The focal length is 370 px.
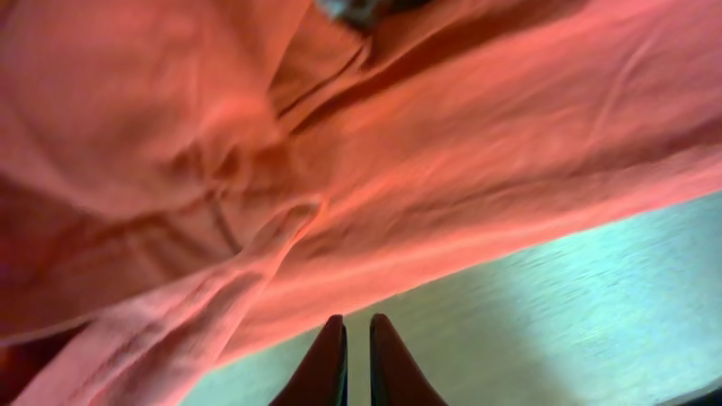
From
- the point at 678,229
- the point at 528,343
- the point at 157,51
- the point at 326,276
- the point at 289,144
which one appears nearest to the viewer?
the point at 157,51

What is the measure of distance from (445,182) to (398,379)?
72 millimetres

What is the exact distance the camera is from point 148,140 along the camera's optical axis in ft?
0.300

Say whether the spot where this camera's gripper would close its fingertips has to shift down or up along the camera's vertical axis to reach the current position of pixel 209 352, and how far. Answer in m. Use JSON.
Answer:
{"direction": "down", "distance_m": 0.019}

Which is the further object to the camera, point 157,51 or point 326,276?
point 326,276

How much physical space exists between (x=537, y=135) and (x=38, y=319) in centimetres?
16.4

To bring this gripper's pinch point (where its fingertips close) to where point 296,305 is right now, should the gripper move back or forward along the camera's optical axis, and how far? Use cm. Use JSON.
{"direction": "forward", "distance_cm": 4.5}

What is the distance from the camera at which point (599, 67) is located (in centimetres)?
11.2

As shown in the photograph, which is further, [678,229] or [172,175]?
[678,229]

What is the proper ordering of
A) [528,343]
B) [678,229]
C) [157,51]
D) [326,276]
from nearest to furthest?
1. [157,51]
2. [326,276]
3. [678,229]
4. [528,343]

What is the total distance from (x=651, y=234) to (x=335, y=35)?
17.5 centimetres

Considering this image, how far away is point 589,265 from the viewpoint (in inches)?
6.96

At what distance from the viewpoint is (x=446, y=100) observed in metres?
0.107

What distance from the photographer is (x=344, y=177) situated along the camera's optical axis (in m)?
0.114

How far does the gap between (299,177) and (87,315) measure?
3.03 inches

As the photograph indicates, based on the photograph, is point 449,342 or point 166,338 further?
point 449,342

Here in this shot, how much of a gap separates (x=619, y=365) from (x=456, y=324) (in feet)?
0.451

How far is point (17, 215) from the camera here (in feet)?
0.320

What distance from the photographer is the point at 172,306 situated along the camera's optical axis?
0.117 m

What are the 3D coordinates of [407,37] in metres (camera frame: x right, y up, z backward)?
(0.012, 0.043, -0.095)

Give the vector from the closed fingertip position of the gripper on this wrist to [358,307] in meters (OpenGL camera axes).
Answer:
(-0.001, -0.008, -0.052)

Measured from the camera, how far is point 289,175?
0.353ft

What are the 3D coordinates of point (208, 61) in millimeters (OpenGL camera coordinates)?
(-36, 33, -86)

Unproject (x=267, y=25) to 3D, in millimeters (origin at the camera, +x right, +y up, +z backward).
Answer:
(-22, 42, -85)

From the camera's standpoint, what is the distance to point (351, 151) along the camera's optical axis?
4.32 inches

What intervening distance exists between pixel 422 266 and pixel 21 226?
0.402 ft

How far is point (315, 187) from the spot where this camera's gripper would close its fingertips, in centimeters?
4.4
